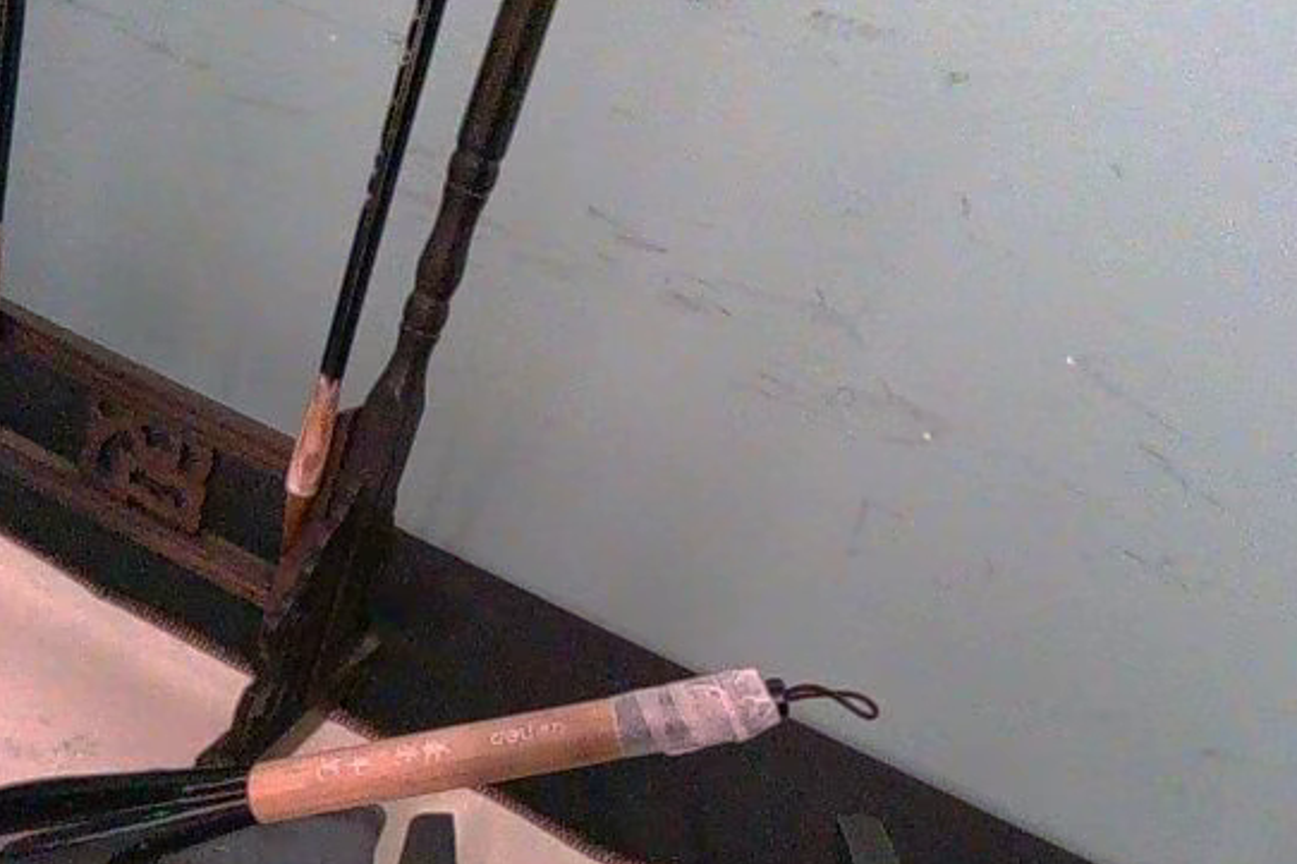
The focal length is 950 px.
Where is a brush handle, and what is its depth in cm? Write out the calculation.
Pixel: (690, 714)
Opposite edges: (250, 802), (771, 698)
Span in pixels = sqrt((771 - 250)^2 + (802 - 698)^2) = 531 px
Real span ≈ 11.4 cm
Distance from the camera = focal length * real span / span in pixels = 950 * 11.4 / 531 = 20.4 cm
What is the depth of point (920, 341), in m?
0.401
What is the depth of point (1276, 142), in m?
0.343
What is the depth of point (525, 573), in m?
0.489
